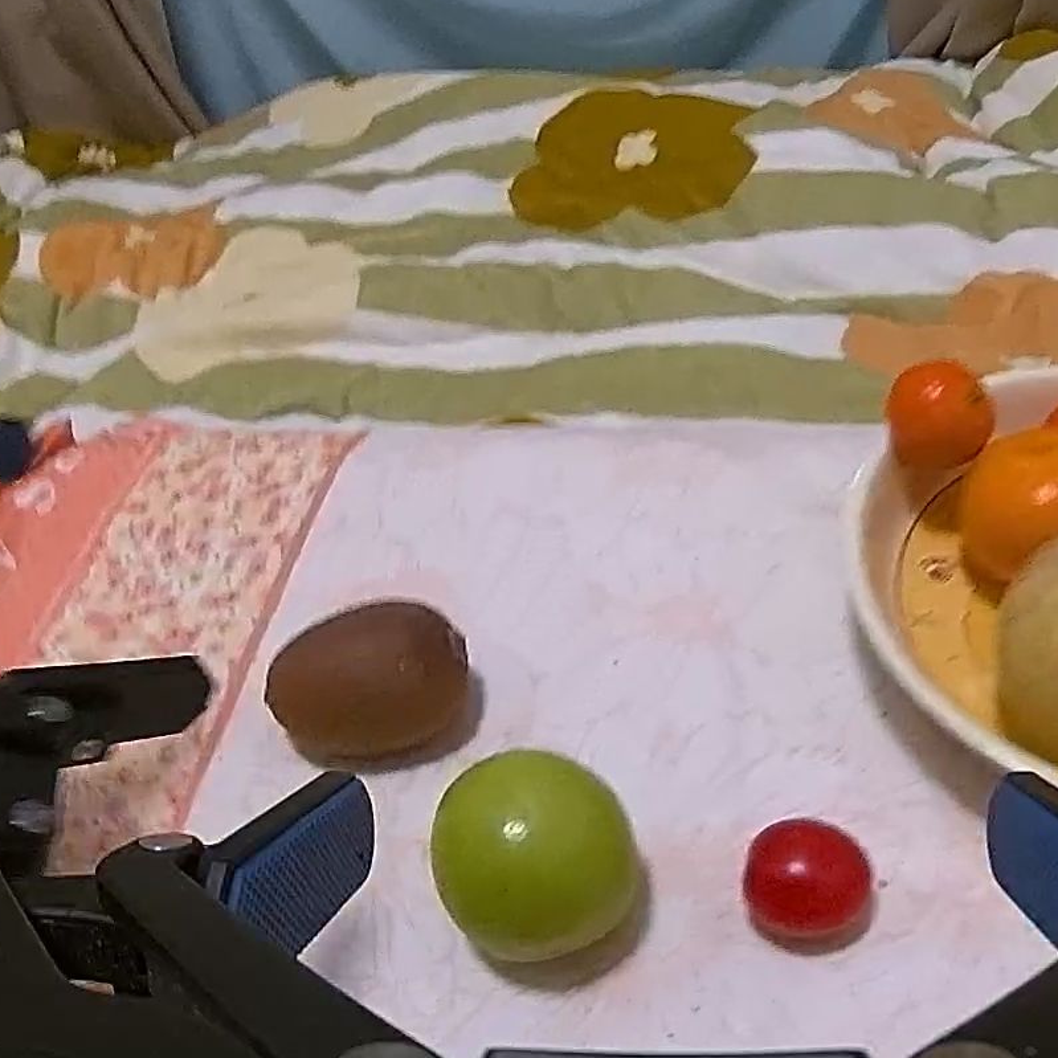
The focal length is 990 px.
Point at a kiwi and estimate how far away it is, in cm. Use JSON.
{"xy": [375, 681], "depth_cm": 28.4}
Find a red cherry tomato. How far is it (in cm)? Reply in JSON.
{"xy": [808, 878], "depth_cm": 23.6}
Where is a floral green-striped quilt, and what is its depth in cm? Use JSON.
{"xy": [389, 244], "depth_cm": 91.1}
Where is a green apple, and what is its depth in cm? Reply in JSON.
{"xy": [536, 866], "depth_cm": 22.4}
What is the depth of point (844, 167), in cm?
85.6
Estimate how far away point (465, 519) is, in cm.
37.6
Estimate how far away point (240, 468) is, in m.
0.416
